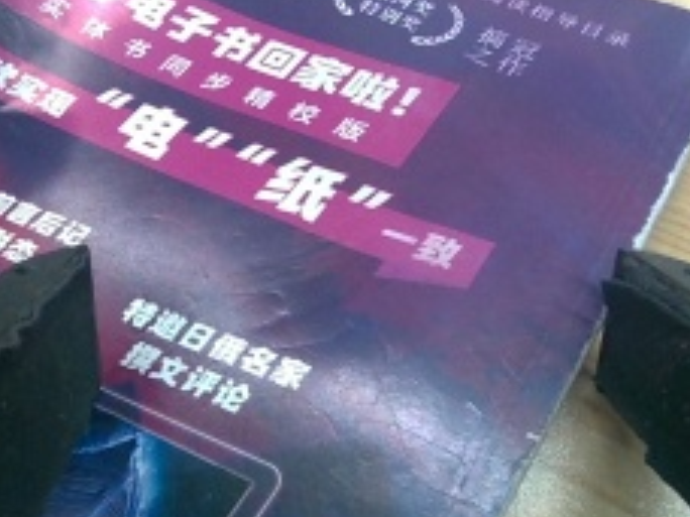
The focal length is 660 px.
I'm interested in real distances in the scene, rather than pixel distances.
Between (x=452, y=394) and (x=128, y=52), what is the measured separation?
9.3cm

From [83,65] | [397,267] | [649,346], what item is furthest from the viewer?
[83,65]

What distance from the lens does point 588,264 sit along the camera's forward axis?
0.107 meters

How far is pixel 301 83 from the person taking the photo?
5.01 inches

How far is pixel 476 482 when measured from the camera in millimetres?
90

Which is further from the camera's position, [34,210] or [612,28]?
[612,28]

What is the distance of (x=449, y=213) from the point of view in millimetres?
112

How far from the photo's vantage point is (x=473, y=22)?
0.135 meters

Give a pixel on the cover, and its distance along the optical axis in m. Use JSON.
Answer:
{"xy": [258, 231], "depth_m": 0.111}

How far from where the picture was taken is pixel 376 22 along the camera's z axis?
135mm

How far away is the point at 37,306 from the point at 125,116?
0.212ft

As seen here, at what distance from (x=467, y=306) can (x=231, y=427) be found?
4.0 cm

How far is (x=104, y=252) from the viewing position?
0.109 meters

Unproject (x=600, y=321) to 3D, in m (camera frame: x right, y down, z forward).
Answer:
(0.038, 0.010, 0.103)

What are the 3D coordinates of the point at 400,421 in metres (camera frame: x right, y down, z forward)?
(0.008, 0.023, 0.095)

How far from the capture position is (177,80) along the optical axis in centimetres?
12.8

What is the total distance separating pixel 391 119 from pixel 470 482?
0.065 m

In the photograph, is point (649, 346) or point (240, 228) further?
point (240, 228)
